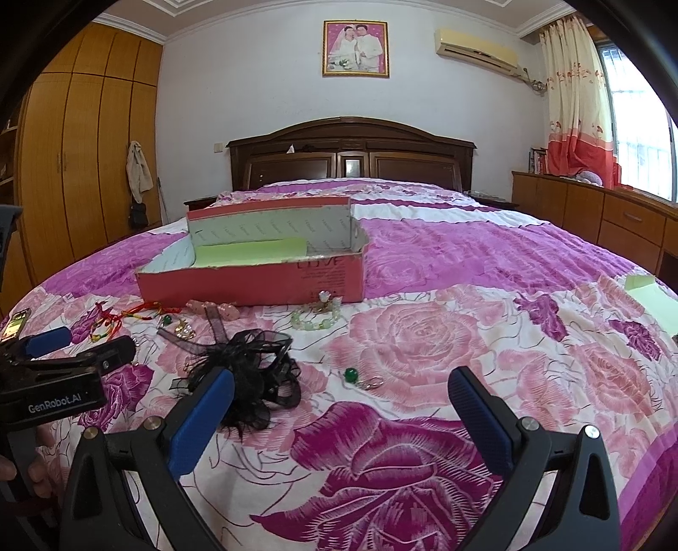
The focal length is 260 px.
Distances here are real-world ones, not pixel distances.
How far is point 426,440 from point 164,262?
0.368 metres

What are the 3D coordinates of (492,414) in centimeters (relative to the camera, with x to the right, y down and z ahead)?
(5.1, 4.0, 6.9)

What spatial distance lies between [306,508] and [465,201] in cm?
147.9

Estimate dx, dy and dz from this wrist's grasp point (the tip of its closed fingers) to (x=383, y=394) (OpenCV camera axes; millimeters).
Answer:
(26, 26, 24)

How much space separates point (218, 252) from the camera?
0.385 m

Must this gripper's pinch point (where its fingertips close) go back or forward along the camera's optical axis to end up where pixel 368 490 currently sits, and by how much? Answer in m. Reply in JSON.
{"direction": "back", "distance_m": 0.035}

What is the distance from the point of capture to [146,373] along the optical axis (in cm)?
15.8

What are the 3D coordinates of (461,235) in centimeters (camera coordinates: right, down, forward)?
(24.5, -11.8, 47.4)

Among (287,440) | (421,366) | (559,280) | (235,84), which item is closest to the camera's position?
(287,440)

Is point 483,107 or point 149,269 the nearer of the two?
point 149,269

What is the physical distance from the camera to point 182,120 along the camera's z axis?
1650 millimetres

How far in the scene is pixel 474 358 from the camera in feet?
0.553

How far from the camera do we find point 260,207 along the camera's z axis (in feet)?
1.184

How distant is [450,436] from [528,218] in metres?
0.960

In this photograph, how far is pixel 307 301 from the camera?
10.16 inches

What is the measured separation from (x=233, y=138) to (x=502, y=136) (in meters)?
2.370

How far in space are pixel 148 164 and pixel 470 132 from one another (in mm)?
2893

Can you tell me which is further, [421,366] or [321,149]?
[321,149]

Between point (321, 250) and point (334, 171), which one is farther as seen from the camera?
point (334, 171)

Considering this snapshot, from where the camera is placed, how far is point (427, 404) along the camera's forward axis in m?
0.142

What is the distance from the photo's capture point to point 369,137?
1.767m

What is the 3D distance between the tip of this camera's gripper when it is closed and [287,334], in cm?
9.5

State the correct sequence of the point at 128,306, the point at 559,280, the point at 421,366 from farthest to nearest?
the point at 559,280
the point at 128,306
the point at 421,366

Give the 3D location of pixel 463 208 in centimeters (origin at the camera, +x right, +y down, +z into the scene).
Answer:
(54.3, -37.8, 100.5)

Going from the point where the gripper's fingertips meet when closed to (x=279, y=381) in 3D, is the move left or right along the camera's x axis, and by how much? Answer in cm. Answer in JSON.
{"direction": "left", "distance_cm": 3.7}

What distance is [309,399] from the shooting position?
0.151 m

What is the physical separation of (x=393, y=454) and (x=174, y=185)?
2664mm
